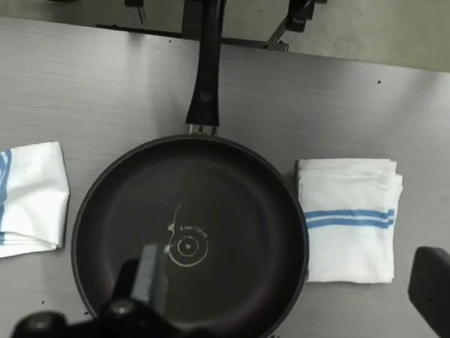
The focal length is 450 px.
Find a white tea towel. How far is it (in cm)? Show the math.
Location: (5, 189)
Edge pixels: (2, 151), (8, 256)
Size in the image = √((8 - 2)² + (256 - 151)²) = 105 px
Real size ≈ 14.4 cm
Depth = focal length · real size / size in the image = 450 · 14.4 / 105 = 61.7 cm
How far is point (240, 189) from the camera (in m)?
0.622
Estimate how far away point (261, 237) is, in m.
0.627
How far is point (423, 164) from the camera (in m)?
0.637
